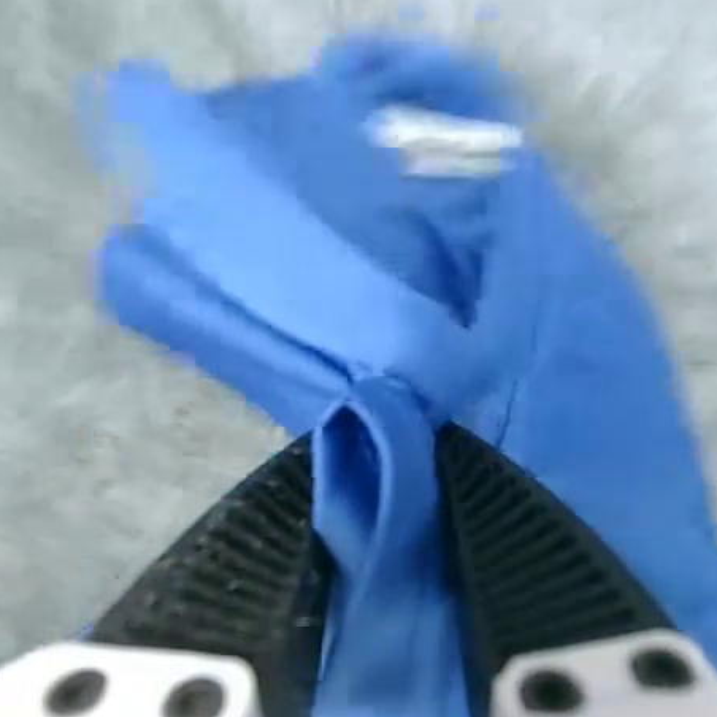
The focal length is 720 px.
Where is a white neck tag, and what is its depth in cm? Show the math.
Position in the image: (446, 143)
Edge pixels: (369, 134), (501, 157)
Apparent size = sqrt((501 - 369)^2 + (157 - 134)^2) = 134 px
Real size ≈ 3.0 cm
Distance = focal length * real size / apparent size = 720 * 3.0 / 134 = 16.1 cm
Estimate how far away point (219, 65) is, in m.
0.169
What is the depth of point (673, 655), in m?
0.080
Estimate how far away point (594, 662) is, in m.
0.078
